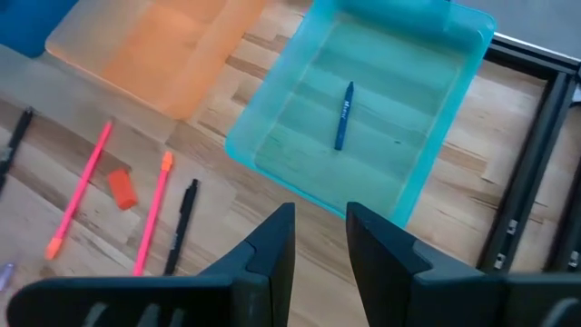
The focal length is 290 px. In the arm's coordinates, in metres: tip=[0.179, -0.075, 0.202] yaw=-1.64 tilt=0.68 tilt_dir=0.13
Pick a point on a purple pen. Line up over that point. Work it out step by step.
Purple pen: pixel (9, 267)
Spot straight below the gripper: (338, 242)
Error right in the picture ≈ -0.388 m
Error up in the picture ≈ -0.028 m
Picture right, in the arm's axes = (cos(yaw), sin(yaw)) = (cos(-1.64), sin(-1.64)) = (-0.069, -0.998)
Picture up, in the arm's axes = (-sin(yaw), cos(yaw)) = (0.998, -0.069)
Move = error right × picture right + error up × picture up = -0.388 × (-0.069, -0.998) + (-0.028) × (0.998, -0.069) = (-0.001, 0.389) m
Goal = tip + move = (0.179, -0.075) + (-0.001, 0.389) = (0.178, 0.314) m
Length of the move = √((-0.001)² + 0.389²) = 0.389 m
Lined up to begin with (within 0.02 m)? 0.389 ≥ 0.02, so no
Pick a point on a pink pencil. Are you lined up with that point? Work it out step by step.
Pink pencil: pixel (53, 248)
Spot straight below the gripper: (338, 242)
Error right in the picture ≈ -0.335 m
Error up in the picture ≈ -0.007 m
Picture right, in the arm's axes = (cos(yaw), sin(yaw)) = (cos(-1.64), sin(-1.64)) = (-0.069, -0.998)
Picture up, in the arm's axes = (-sin(yaw), cos(yaw)) = (0.998, -0.069)
Move = error right × picture right + error up × picture up = -0.335 × (-0.069, -0.998) + (-0.007) × (0.998, -0.069) = (0.016, 0.335) m
Goal = tip + move = (0.179, -0.075) + (0.016, 0.335) = (0.195, 0.260) m
Length of the move = √(0.016² + 0.335²) = 0.335 m
Lined up (within 0.02 m)? 0.335 ≥ 0.02, so no
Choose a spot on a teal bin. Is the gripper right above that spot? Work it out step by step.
Teal bin: pixel (404, 46)
Spot straight below the gripper: (338, 242)
Error right in the picture ≈ 0.094 m
Error up in the picture ≈ 0.241 m
Picture right, in the arm's axes = (cos(yaw), sin(yaw)) = (cos(-1.64), sin(-1.64)) = (-0.069, -0.998)
Picture up, in the arm's axes = (-sin(yaw), cos(yaw)) = (0.998, -0.069)
Move = error right × picture right + error up × picture up = 0.094 × (-0.069, -0.998) + 0.241 × (0.998, -0.069) = (0.234, -0.110) m
Goal = tip + move = (0.179, -0.075) + (0.234, -0.110) = (0.413, -0.185) m
Length of the move = √(0.234² + (-0.110)²) = 0.259 m
Lined up (within 0.02 m)? 0.259 ≥ 0.02, so no
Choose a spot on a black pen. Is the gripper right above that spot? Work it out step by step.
Black pen: pixel (188, 200)
Spot straight below the gripper: (338, 242)
Error right in the picture ≈ -0.173 m
Error up in the picture ≈ 0.048 m
Picture right, in the arm's axes = (cos(yaw), sin(yaw)) = (cos(-1.64), sin(-1.64)) = (-0.069, -0.998)
Picture up, in the arm's axes = (-sin(yaw), cos(yaw)) = (0.998, -0.069)
Move = error right × picture right + error up × picture up = -0.173 × (-0.069, -0.998) + 0.048 × (0.998, -0.069) = (0.060, 0.169) m
Goal = tip + move = (0.179, -0.075) + (0.060, 0.169) = (0.239, 0.094) m
Length of the move = √(0.060² + 0.169²) = 0.179 m
Lined up (within 0.02 m)? 0.179 ≥ 0.02, so no
